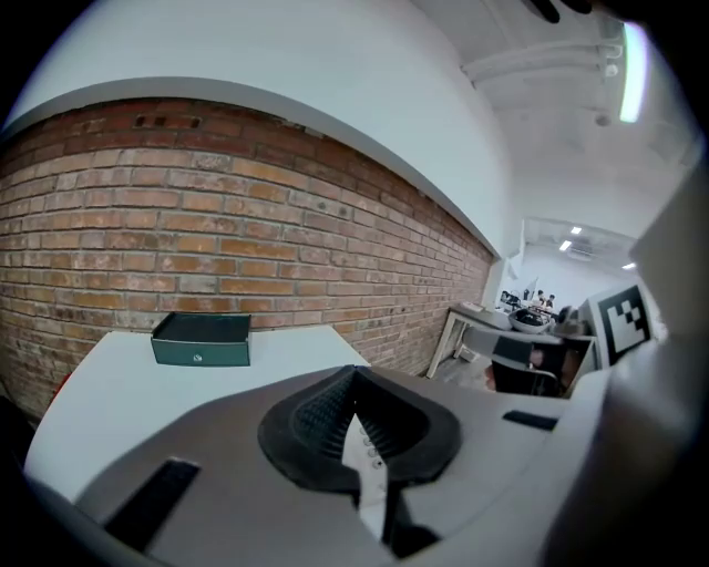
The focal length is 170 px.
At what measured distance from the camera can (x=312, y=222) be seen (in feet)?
1.77

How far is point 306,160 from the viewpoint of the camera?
0.47 meters

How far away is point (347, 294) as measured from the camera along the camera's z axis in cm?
69.6

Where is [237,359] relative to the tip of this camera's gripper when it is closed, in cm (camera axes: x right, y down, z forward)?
(-29.2, 13.1, 23.1)

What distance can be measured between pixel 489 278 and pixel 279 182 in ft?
9.17

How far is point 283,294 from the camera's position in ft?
1.77

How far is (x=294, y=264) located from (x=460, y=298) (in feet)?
5.34

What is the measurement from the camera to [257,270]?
0.48 meters

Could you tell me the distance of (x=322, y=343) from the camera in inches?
21.26

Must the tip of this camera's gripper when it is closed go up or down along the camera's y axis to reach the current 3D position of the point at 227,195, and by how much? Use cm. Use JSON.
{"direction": "up", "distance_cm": 30.2}

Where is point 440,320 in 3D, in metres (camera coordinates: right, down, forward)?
(0.751, 0.322, 1.353)

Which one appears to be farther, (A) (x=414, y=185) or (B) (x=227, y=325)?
(A) (x=414, y=185)

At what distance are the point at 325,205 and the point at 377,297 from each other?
1.563ft

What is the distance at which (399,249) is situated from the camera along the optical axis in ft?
2.68

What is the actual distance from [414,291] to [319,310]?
2.018ft

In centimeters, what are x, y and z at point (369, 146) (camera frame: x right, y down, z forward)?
(5.1, -46.2, 47.1)

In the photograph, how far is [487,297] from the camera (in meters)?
2.12

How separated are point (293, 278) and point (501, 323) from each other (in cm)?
158.2

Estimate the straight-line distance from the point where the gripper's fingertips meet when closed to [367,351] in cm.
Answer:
82.5

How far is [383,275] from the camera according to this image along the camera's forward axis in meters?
0.79

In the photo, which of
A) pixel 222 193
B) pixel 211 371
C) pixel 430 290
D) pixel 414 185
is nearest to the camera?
pixel 211 371

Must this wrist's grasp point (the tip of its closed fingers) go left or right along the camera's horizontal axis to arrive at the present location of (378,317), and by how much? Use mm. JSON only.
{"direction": "right", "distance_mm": 116}

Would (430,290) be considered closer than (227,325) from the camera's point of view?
No

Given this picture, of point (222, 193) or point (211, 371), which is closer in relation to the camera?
point (211, 371)

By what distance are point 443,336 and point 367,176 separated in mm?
1475

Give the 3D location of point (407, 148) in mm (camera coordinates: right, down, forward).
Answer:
(197, -503, 510)

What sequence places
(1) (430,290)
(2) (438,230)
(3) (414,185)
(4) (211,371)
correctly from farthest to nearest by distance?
1. (1) (430,290)
2. (2) (438,230)
3. (3) (414,185)
4. (4) (211,371)
